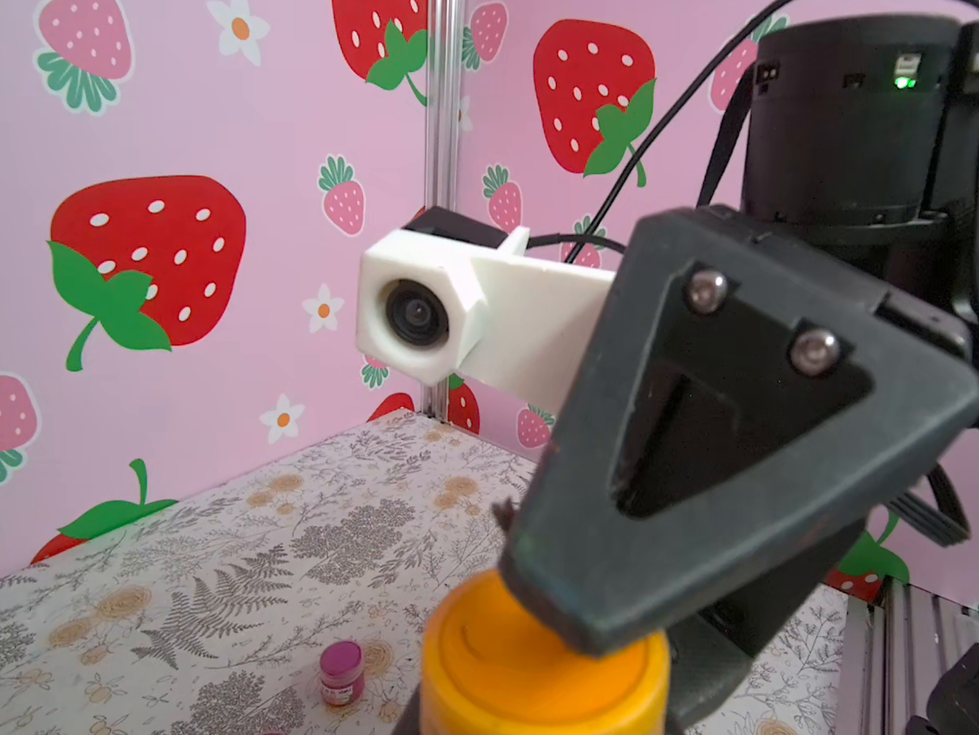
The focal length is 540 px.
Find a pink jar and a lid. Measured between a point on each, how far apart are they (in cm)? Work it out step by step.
Pink jar: pixel (345, 655), depth: about 43.1 cm
Lid: pixel (511, 665), depth: about 6.7 cm
Difference in the image plane: about 23.3 cm
Depth difference = 43.1 - 6.7 = 36.4 cm
Distance = sqrt(difference in the image plane^2 + depth difference^2) = sqrt(23.3^2 + 36.4^2) = 43.2 cm
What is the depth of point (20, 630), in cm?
46.0
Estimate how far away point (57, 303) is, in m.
0.495
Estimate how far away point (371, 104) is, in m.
0.703
